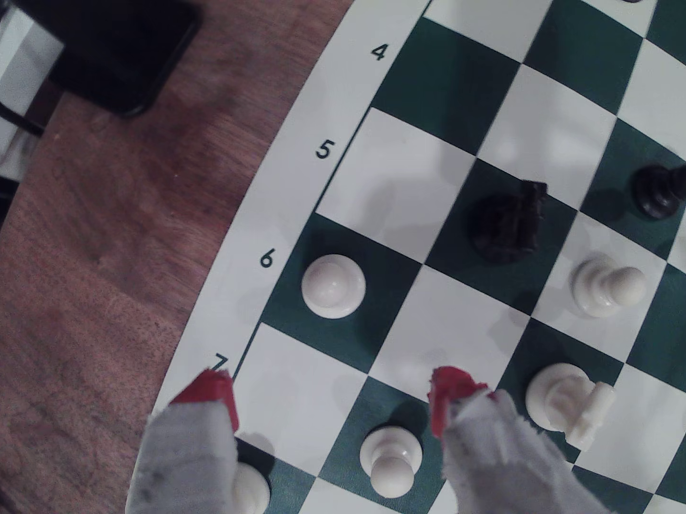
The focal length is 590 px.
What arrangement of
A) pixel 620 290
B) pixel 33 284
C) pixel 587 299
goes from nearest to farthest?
pixel 620 290
pixel 587 299
pixel 33 284

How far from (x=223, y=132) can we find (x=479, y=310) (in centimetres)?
9.9

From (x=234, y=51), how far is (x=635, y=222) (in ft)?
0.479

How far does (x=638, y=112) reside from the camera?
175mm

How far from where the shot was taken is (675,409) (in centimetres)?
16.8

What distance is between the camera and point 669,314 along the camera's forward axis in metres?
0.171

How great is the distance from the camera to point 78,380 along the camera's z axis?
0.185 m

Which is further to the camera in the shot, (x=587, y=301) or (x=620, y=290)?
(x=587, y=301)

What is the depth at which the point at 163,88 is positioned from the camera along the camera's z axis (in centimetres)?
18.7

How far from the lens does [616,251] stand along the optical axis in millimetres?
173

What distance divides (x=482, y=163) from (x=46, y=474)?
19.6cm

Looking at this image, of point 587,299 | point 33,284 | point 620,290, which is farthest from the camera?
point 33,284

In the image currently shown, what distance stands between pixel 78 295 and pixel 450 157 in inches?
5.29

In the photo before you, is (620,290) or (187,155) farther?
(187,155)

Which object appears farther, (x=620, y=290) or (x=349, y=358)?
(x=349, y=358)

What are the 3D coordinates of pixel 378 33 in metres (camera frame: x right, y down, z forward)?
(0.011, -0.074, 0.181)

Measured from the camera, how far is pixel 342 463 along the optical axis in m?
0.176

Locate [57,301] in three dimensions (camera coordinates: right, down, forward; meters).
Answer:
(-0.103, 0.015, 0.187)

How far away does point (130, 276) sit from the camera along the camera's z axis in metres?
0.185

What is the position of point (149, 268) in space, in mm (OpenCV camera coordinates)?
(-64, 4, 185)

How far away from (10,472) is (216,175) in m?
0.150

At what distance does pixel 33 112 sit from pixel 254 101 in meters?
0.143

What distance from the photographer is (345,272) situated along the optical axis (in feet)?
0.551
